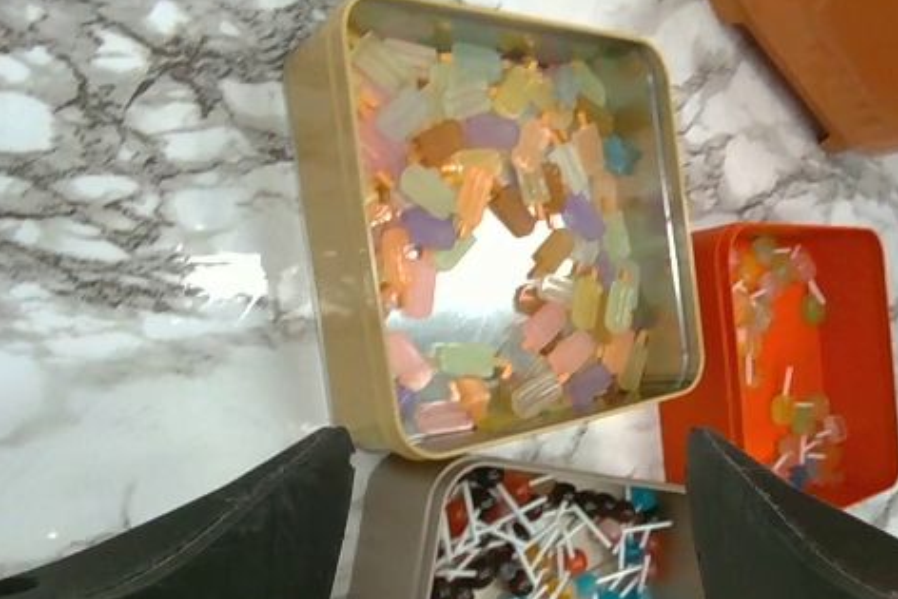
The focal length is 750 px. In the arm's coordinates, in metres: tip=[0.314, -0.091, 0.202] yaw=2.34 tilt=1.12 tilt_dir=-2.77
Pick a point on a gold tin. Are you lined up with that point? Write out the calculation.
Gold tin: at (476, 312)
Where the gripper would land if lowered vertically: (237, 438)
Offset right in the picture: about 0.106 m
Offset up in the picture: about 0.059 m
Picture right, in the arm's axes = (cos(yaw), sin(yaw)) = (cos(2.34), sin(2.34)) = (-0.696, 0.718)
Picture up, in the arm's axes = (-sin(yaw), cos(yaw)) = (-0.718, -0.696)
Move = offset right * picture right + offset up * picture up = 0.106 * (-0.696, 0.718) + 0.059 * (-0.718, -0.696) = (-0.116, 0.035) m
Target = tip + move = (0.314, -0.091) + (-0.116, 0.035) = (0.198, -0.056) m
Length of the move = sqrt((-0.116)^2 + 0.035^2) = 0.121 m
Lined up (within 0.02 m)? 0.121 >= 0.02, so no
